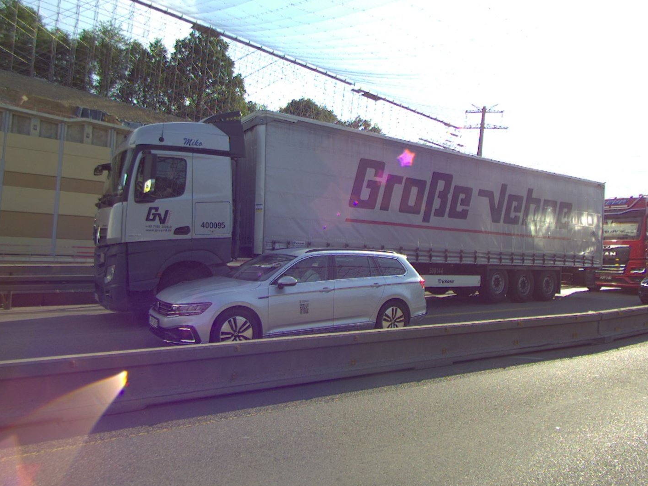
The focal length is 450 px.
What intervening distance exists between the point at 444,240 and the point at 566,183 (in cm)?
625

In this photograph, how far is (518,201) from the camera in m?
14.1

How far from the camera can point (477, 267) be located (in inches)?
528

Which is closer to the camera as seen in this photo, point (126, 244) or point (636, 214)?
point (126, 244)

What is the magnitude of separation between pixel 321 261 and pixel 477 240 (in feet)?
23.5

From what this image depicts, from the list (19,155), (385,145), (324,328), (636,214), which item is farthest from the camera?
(19,155)

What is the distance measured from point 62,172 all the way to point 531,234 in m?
45.6

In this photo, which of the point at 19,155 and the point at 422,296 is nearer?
the point at 422,296

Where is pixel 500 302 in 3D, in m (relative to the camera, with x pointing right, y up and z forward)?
(4.80, -1.58, 12.80)

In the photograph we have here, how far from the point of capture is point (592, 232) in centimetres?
1655

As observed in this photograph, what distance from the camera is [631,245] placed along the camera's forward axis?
60.0 ft

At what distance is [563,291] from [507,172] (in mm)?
5899

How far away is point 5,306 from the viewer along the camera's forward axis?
912cm

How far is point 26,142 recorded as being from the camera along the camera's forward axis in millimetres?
43229

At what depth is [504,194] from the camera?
13.7 m

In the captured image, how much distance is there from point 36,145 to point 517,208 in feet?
153

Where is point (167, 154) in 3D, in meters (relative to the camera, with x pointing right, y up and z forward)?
(-2.84, 1.55, 8.02)

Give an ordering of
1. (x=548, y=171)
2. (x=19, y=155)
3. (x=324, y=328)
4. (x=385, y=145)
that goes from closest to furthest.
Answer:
(x=324, y=328), (x=385, y=145), (x=548, y=171), (x=19, y=155)

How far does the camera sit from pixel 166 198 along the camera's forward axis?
793 cm

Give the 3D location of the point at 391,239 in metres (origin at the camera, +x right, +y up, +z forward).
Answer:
(1.61, 0.08, 11.09)

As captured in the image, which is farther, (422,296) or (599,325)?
(599,325)

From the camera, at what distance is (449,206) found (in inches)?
484

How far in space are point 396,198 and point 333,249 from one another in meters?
4.45
